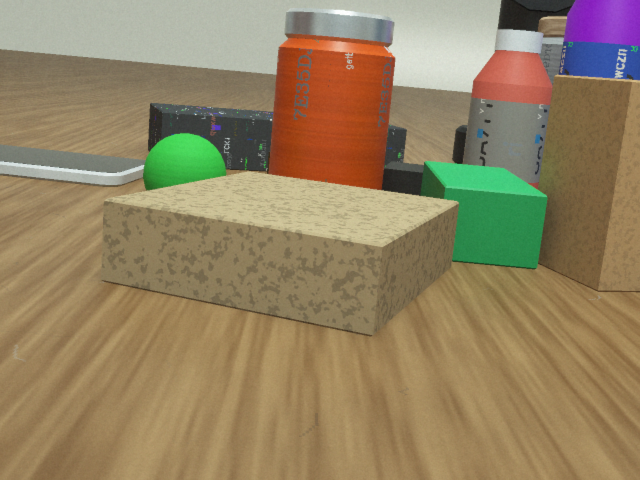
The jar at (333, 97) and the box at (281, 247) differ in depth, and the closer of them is the box.
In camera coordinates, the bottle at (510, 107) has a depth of 534mm.
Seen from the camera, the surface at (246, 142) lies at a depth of 590mm.
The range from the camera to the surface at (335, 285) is 251mm.
